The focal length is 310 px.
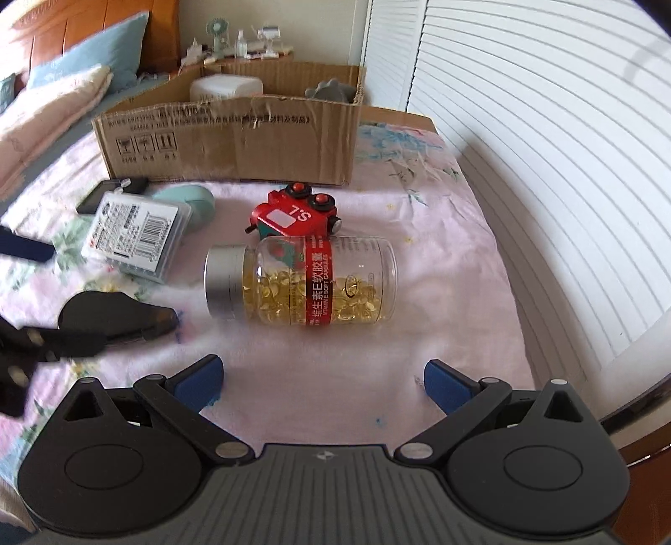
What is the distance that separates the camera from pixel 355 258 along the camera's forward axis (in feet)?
0.478

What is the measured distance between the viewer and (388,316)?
0.163 m

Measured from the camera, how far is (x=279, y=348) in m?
0.162

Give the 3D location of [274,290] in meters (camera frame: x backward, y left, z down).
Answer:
(-0.141, 0.023, 0.002)

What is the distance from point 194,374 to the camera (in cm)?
10.4

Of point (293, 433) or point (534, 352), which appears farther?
point (534, 352)

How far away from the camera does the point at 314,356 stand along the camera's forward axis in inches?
6.30

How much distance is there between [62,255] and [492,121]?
1.877 ft

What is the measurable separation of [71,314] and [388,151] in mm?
330

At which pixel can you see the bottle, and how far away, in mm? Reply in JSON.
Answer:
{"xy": [302, 285], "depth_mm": 141}

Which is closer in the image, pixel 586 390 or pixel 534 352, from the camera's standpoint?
pixel 586 390

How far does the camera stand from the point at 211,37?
1.013 metres

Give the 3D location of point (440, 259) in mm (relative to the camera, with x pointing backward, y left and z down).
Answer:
(-208, -80, -19)

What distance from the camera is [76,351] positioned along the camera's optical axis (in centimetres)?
11.6

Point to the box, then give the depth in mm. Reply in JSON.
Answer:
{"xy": [226, 138], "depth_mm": 226}

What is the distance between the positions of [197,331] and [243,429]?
62 mm

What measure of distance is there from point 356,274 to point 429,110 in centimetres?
63.7

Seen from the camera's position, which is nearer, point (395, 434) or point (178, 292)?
point (395, 434)

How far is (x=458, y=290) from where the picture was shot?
19.1 centimetres
